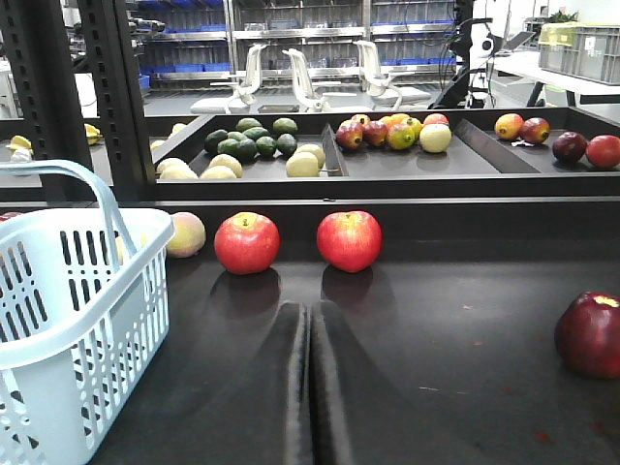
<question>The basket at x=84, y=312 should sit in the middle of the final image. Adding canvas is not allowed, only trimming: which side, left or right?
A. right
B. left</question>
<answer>A</answer>
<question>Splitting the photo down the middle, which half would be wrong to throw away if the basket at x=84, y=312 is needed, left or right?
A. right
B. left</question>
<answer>B</answer>
